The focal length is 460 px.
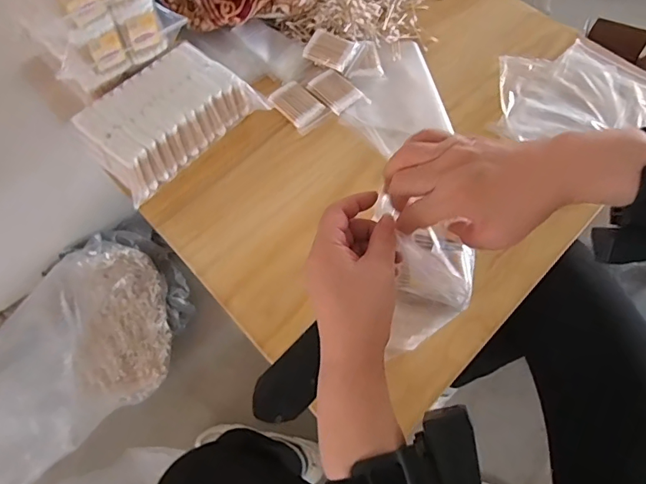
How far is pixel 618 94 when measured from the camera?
72.3cm

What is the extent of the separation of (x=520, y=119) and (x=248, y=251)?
1.500 ft

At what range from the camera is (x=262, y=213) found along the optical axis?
0.629m

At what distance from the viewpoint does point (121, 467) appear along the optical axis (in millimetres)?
901

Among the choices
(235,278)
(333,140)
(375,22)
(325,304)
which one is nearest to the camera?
(325,304)

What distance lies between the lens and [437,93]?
714 mm

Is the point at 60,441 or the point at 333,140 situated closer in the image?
the point at 333,140

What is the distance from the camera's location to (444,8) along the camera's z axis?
0.823 metres

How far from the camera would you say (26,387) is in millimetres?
798

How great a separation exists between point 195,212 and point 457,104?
0.429 meters

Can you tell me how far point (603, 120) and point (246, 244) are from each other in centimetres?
57.9

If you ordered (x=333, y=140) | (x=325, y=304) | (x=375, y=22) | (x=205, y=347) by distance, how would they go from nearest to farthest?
1. (x=325, y=304)
2. (x=333, y=140)
3. (x=375, y=22)
4. (x=205, y=347)

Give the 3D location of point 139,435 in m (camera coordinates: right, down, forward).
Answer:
(-0.372, 0.391, 0.967)

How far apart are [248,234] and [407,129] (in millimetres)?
294

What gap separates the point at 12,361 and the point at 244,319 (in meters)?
0.511

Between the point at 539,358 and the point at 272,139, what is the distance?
0.481m

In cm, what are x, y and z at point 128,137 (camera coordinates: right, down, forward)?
(-24.7, -13.4, 58.1)

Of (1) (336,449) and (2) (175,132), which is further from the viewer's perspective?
(2) (175,132)

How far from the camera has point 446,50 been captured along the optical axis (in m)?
0.768

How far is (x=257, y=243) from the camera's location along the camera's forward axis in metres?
0.610

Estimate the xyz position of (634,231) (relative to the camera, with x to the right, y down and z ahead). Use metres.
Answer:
(0.246, -0.009, 0.357)

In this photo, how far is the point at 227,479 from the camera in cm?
50.9
